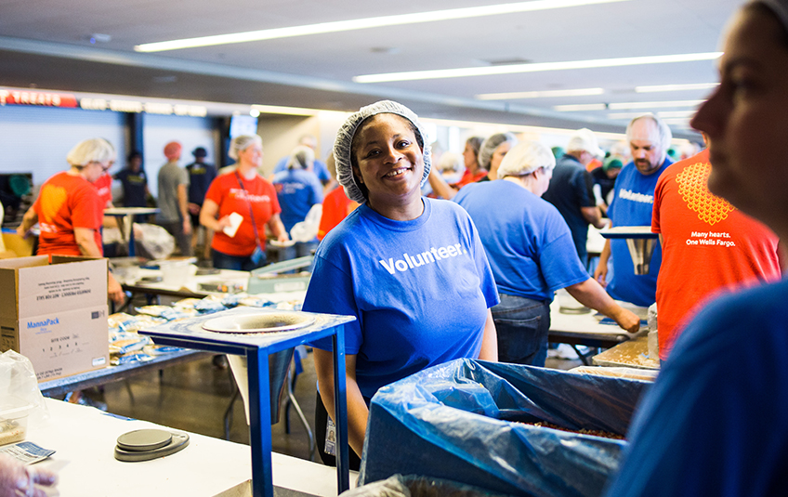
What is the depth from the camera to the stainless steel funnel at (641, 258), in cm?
283.6
